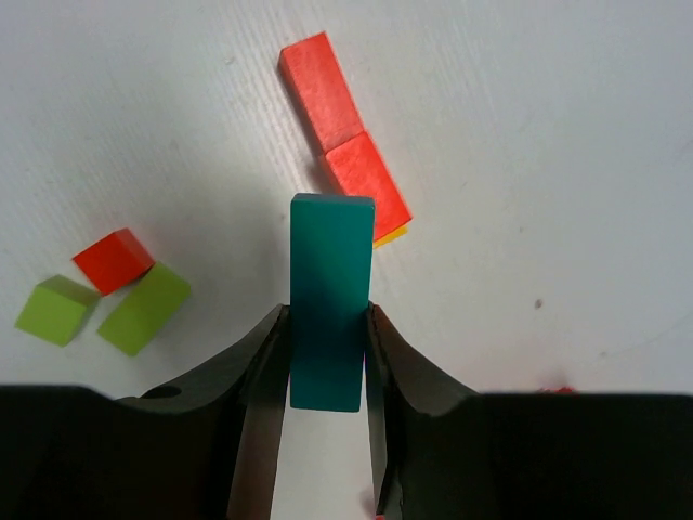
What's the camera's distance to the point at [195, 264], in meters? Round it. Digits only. 0.25
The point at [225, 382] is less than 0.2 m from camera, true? Yep
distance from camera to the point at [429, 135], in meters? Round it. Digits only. 0.26
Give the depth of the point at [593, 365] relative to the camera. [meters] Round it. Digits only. 0.32
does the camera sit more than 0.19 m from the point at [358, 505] Yep
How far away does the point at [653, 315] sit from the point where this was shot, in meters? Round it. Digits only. 0.32
